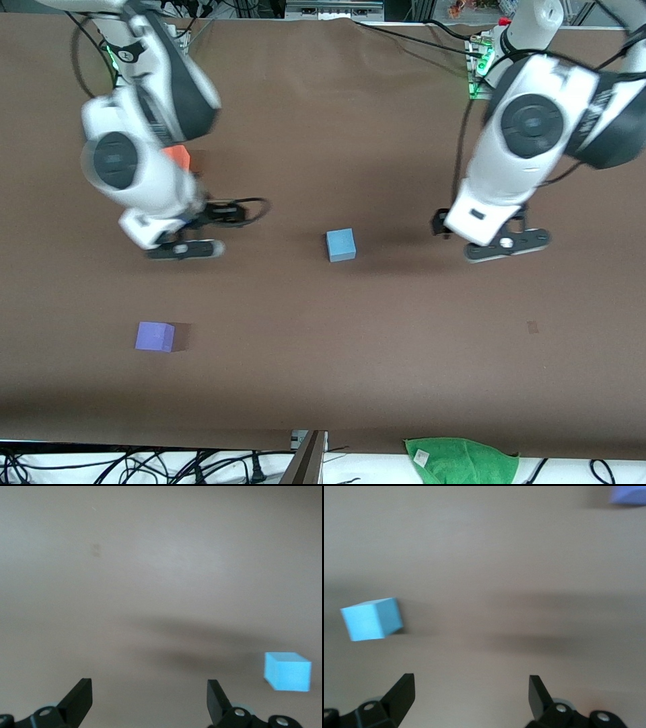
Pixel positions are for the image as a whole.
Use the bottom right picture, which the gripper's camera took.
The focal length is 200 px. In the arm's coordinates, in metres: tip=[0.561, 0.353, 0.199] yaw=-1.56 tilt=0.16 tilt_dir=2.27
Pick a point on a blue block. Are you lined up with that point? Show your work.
Blue block: at (372, 619)
Going straight down, the gripper lands at: (492, 617)
Error right in the picture ~ -0.199 m
Error up in the picture ~ 0.006 m
Picture right, in the arm's axes = (cos(yaw), sin(yaw)) = (cos(-1.56), sin(-1.56)) = (0.011, -1.000)
Picture up, in the arm's axes = (-sin(yaw), cos(yaw)) = (1.000, 0.011)
Move = error right * picture right + error up * picture up = -0.199 * (0.011, -1.000) + 0.006 * (1.000, 0.011) = (0.004, 0.199) m
Target = tip + move = (0.561, 0.353) + (0.004, 0.199) = (0.565, 0.552) m
Distance to move = sqrt(0.004**2 + 0.199**2) = 0.199 m
Lined up (within 0.02 m)? 0.199 >= 0.02, so no
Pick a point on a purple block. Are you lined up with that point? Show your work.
Purple block: at (628, 495)
Going straight down, the gripper lands at: (492, 617)
Error right in the picture ~ 0.187 m
Error up in the picture ~ 0.184 m
Picture right, in the arm's axes = (cos(yaw), sin(yaw)) = (cos(-1.56), sin(-1.56)) = (0.011, -1.000)
Picture up, in the arm's axes = (-sin(yaw), cos(yaw)) = (1.000, 0.011)
Move = error right * picture right + error up * picture up = 0.187 * (0.011, -1.000) + 0.184 * (1.000, 0.011) = (0.186, -0.185) m
Target = tip + move = (0.561, 0.353) + (0.186, -0.185) = (0.747, 0.168) m
Distance to move = sqrt(0.186**2 + (-0.185)**2) = 0.262 m
Lined up (within 0.02 m)? 0.262 >= 0.02, so no
